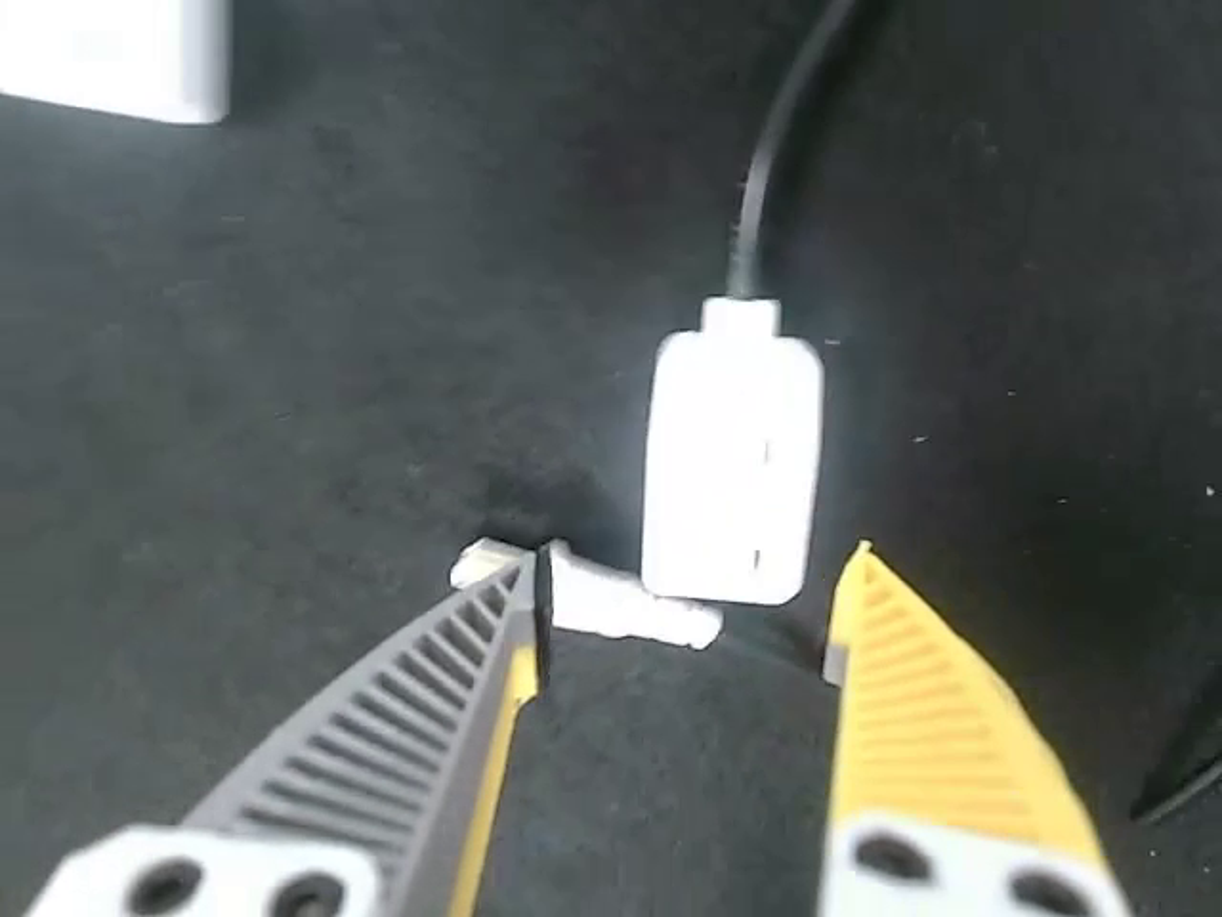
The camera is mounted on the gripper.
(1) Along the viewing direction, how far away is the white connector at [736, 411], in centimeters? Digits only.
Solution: 13.9
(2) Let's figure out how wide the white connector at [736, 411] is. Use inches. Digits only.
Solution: 1.1
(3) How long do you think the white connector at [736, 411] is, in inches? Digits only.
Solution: 2.0
